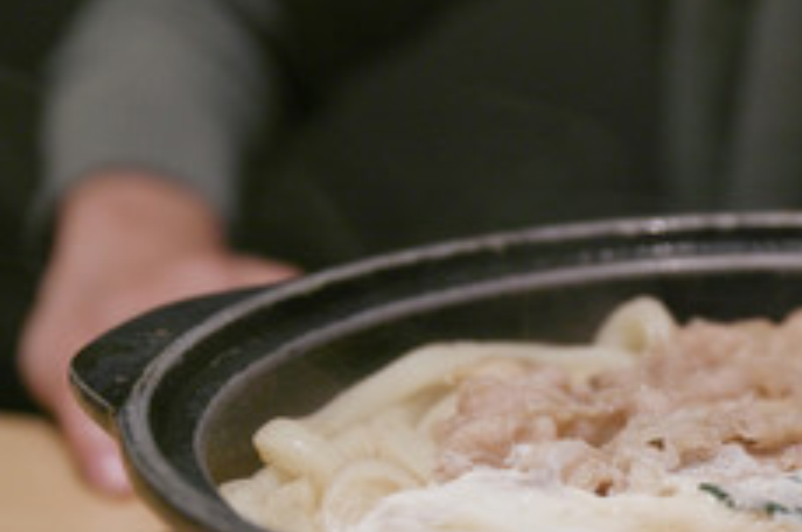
The pot handle seen at (134, 351) lies at roughly 414 millimetres from the camera.
Of pixel (499, 442) and pixel (474, 281), the camera is closer to pixel (499, 442).
Measured from the camera, the closer of pixel (541, 299) and the food in pot seen at (800, 467) is the food in pot seen at (800, 467).
From the viewpoint of this photo, pixel (348, 386) is 463 millimetres away.
